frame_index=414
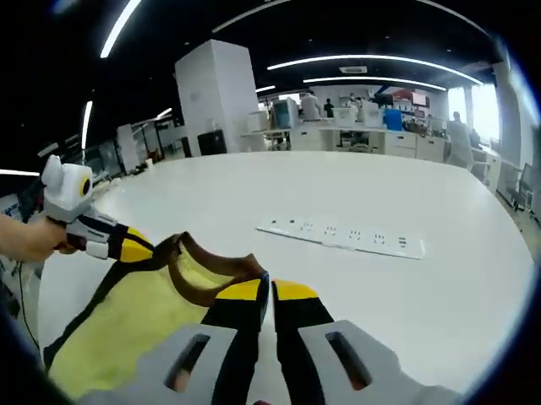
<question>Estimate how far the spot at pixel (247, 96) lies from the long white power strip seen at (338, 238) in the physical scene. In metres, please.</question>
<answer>roughly 3.18 m</answer>
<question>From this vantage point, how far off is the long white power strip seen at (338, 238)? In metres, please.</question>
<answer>roughly 0.26 m</answer>
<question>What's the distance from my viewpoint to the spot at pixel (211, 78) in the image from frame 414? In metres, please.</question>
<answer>roughly 2.21 m</answer>
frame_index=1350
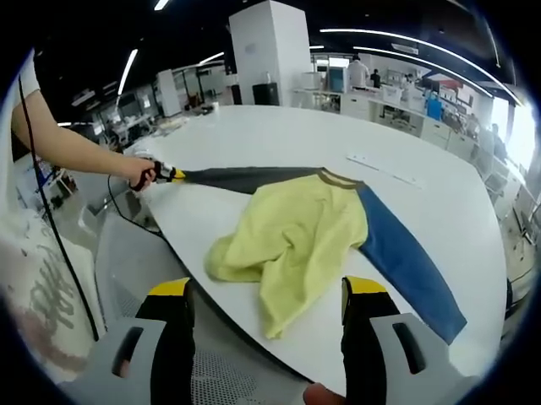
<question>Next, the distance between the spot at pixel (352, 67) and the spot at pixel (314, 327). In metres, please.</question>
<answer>roughly 4.57 m</answer>
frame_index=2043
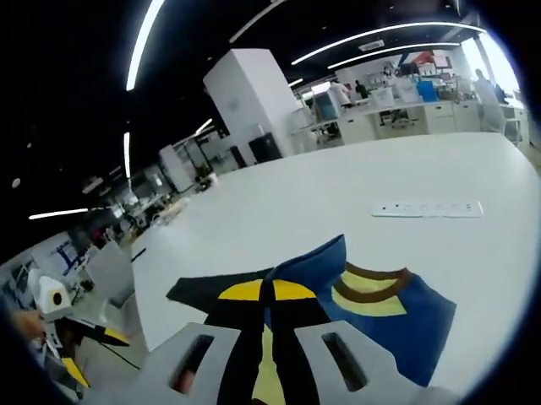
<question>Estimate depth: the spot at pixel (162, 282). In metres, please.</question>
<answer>roughly 0.50 m</answer>
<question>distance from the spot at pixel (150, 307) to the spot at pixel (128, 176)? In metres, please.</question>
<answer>roughly 6.06 m</answer>
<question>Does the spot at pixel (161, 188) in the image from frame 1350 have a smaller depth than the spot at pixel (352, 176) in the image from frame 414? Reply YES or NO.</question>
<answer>NO</answer>
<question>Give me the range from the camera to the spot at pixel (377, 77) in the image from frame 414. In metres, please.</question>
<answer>roughly 3.84 m</answer>
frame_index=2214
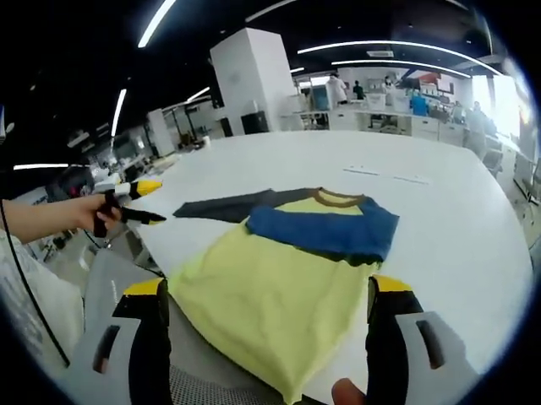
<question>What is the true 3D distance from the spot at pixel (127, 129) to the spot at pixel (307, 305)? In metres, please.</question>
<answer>roughly 6.57 m</answer>
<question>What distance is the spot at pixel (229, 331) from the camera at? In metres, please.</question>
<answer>roughly 0.21 m</answer>
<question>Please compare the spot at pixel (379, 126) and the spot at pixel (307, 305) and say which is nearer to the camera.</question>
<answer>the spot at pixel (307, 305)</answer>
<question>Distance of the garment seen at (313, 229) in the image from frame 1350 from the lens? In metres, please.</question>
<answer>roughly 0.36 m</answer>
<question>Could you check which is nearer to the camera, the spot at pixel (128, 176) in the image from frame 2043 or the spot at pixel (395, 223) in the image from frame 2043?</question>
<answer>the spot at pixel (395, 223) in the image from frame 2043</answer>
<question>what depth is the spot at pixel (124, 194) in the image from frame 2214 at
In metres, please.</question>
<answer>roughly 0.30 m</answer>
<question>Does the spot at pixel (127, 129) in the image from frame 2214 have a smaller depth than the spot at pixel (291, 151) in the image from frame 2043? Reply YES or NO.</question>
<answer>NO</answer>
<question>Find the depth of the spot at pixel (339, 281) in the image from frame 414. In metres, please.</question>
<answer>roughly 0.19 m</answer>
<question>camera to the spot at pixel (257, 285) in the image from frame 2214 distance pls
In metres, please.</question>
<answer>roughly 0.27 m</answer>
